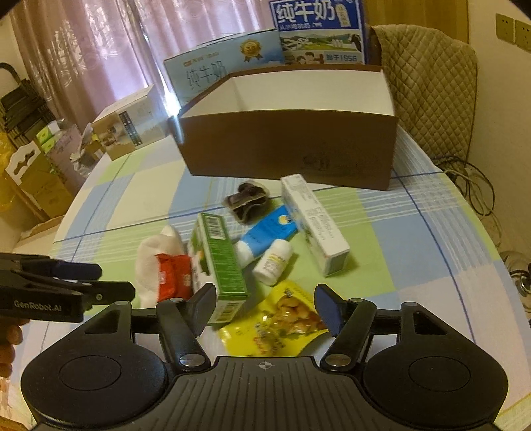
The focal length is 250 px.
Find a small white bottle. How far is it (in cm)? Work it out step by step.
Pixel: (274, 261)
Opposite edges: (260, 282), (288, 241)
Apparent size = √((288 − 260)² + (282 − 241)²) = 50 px
Real size ≈ 5.4 cm
Depth = focal length × real size / apparent size = 250 × 5.4 / 50 = 27.0 cm
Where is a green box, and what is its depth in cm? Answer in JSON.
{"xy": [218, 259], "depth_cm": 23.7}
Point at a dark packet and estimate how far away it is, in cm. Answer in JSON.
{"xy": [247, 199], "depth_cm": 30.7}
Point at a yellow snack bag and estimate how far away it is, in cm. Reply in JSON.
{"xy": [282, 314], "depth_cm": 22.5}
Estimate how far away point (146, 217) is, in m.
0.399
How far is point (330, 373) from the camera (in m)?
0.053
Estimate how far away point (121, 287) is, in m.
0.176
